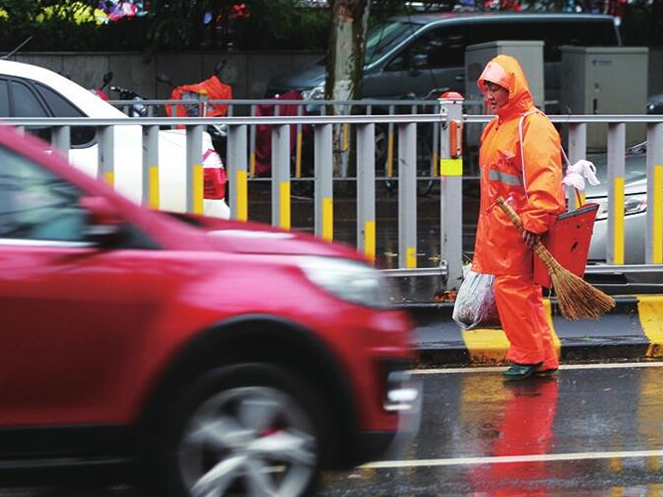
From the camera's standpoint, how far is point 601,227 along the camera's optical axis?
19681 millimetres

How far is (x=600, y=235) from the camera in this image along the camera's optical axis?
19696mm

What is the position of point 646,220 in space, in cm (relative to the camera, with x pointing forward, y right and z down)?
(1845, 196, -18)

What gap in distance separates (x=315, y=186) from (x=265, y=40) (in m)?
28.8

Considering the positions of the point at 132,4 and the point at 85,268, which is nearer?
the point at 85,268

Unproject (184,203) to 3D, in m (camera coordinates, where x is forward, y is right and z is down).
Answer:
(17.60, -0.87, -0.27)

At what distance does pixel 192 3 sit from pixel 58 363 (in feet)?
111

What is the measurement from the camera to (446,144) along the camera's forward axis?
58.9 ft

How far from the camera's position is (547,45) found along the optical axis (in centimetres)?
4317

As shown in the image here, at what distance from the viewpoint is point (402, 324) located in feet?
37.1

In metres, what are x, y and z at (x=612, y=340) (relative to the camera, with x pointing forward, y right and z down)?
(18.20, 1.73, 0.56)

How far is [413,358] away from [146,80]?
28.1 meters

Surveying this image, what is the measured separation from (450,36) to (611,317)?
2343 cm

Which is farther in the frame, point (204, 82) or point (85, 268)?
point (204, 82)

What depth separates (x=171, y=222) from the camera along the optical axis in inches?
426

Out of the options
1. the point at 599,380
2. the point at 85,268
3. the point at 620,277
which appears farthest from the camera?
the point at 620,277

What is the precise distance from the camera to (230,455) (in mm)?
10512

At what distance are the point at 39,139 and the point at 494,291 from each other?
272 centimetres

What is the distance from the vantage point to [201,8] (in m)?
44.5

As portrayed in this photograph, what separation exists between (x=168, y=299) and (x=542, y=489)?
8.53 feet

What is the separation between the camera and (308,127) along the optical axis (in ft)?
62.0

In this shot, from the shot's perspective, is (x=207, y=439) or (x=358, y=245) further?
(x=358, y=245)

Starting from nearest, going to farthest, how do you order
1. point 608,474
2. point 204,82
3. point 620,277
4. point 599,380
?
point 608,474 < point 599,380 < point 620,277 < point 204,82
